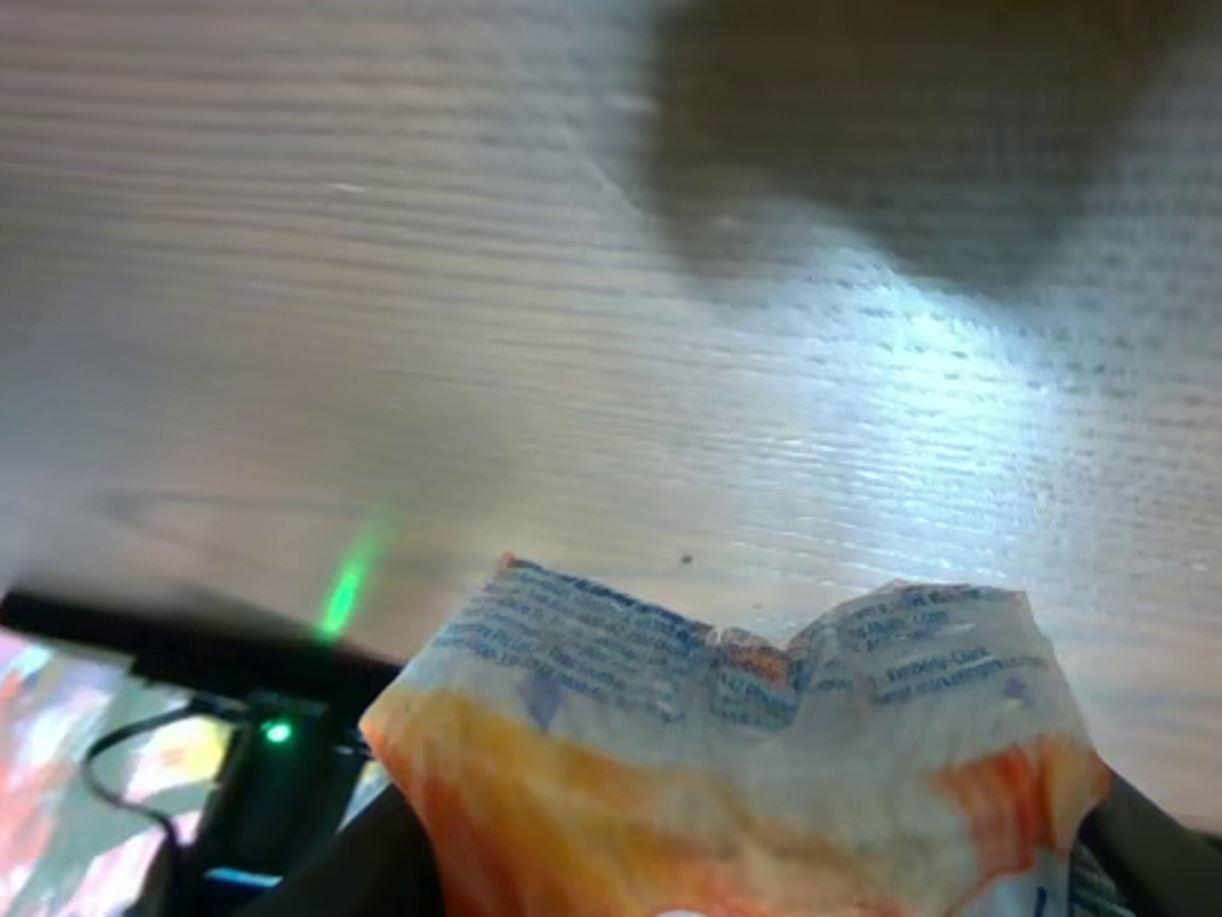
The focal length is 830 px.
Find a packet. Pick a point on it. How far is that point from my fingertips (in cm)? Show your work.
Where the fingertips would meet: pixel (721, 758), depth ≈ 9.5 cm
Packet: pixel (655, 767), depth ≈ 7.1 cm
Forward = object depth - fingertip depth = 7.1 - 9.5 = -2.4 cm
Right of the fingertips ≈ -0.6 cm
Down from the fingertips ≈ -0.8 cm
Straight-line distance = √(forward² + right² + down²) = √((-2.4)² + (-0.6)² + (-0.8)²) = 2.6 cm
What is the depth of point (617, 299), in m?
0.11
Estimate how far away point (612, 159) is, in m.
0.09
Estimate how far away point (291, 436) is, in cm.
17.6
